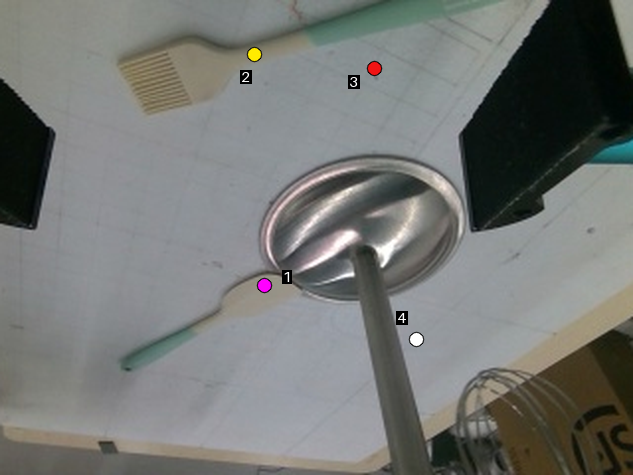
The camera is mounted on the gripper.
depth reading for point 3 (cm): 22.4
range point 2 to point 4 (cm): 31.2
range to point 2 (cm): 21.0
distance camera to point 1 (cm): 34.1
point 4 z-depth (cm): 42.2
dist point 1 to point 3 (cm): 18.7
